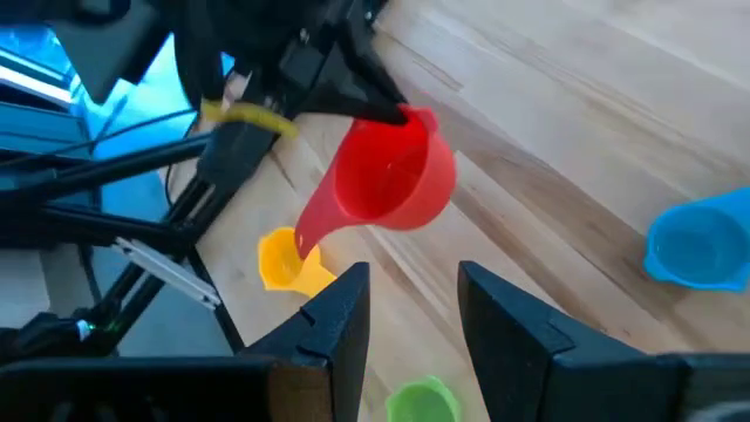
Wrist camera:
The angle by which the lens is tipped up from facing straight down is 32 degrees.
